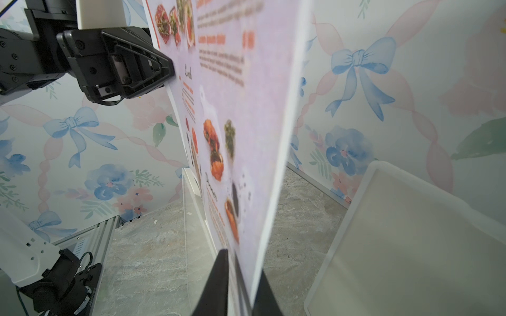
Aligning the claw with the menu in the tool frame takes 0.00m left and 0.09m up.
